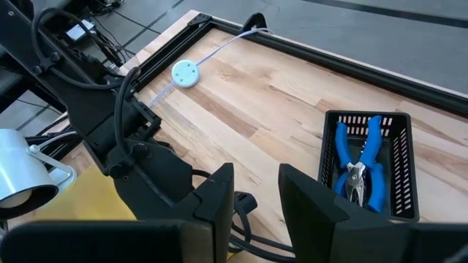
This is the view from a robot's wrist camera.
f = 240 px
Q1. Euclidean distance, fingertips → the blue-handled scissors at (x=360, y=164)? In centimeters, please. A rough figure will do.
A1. Approximately 28 centimeters

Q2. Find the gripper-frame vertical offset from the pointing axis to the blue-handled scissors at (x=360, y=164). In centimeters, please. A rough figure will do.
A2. Down by 10 centimeters

